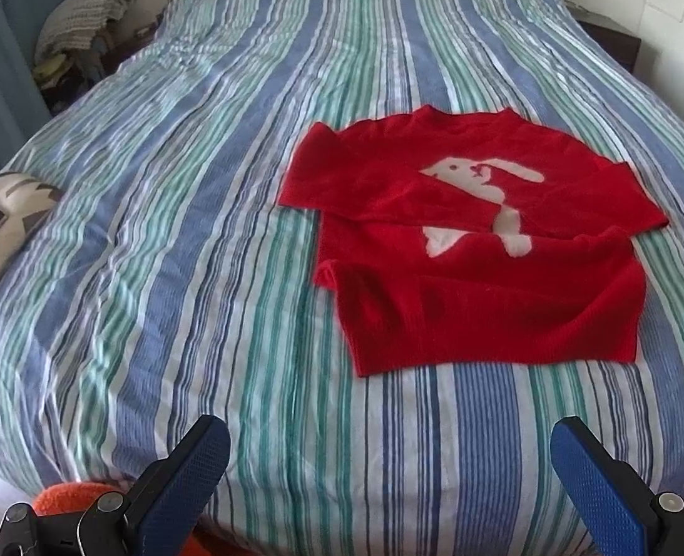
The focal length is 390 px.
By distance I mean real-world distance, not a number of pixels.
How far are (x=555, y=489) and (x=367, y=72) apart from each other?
29.82 inches

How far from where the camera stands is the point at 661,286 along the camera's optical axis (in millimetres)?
316

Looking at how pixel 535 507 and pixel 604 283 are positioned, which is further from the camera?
pixel 604 283

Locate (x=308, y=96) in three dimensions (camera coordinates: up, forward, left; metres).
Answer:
(0.330, 0.642, 0.067)

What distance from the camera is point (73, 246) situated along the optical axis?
0.478 metres

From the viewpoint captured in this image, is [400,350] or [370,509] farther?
[400,350]

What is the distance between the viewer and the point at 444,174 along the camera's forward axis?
45.1 cm

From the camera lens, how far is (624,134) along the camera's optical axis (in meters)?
0.485

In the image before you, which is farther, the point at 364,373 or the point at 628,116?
the point at 628,116

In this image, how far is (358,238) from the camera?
40.1 centimetres

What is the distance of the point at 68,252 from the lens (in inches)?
18.56

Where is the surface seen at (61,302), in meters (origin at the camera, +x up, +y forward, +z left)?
(-0.025, 0.411, 0.378)

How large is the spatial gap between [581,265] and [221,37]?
127.8 cm

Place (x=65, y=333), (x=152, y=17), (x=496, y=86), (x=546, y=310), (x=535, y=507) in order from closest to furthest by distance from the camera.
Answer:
(x=535, y=507), (x=546, y=310), (x=65, y=333), (x=496, y=86), (x=152, y=17)

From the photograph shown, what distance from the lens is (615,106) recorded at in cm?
55.0

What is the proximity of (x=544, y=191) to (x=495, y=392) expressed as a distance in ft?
0.872

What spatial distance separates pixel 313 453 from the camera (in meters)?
0.278

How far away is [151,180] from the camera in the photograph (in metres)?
0.535

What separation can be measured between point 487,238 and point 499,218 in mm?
55

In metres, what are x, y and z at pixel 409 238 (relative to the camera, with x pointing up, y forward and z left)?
(0.041, 0.388, -0.069)

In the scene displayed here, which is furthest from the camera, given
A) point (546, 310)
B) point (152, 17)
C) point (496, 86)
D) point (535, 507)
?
point (152, 17)

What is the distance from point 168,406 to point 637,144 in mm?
742

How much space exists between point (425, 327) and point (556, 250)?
0.518ft
